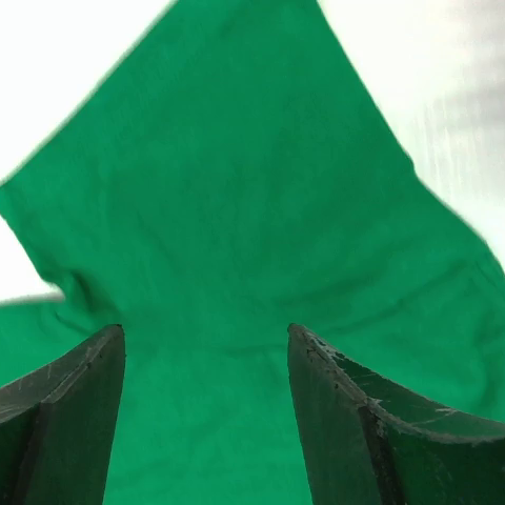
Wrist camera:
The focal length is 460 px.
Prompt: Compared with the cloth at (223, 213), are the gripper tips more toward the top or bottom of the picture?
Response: bottom

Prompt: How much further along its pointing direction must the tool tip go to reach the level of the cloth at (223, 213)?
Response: around 0.073 m

